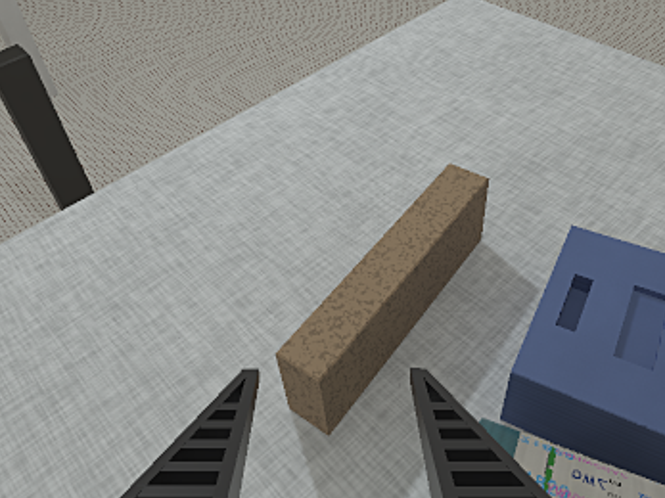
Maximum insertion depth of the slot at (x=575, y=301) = 1.0 cm
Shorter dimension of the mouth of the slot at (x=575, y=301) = 0.9 cm
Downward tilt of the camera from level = 48°
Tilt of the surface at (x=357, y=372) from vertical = 0°
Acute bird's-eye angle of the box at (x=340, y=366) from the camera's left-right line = 53°
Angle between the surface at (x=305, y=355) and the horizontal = 1°
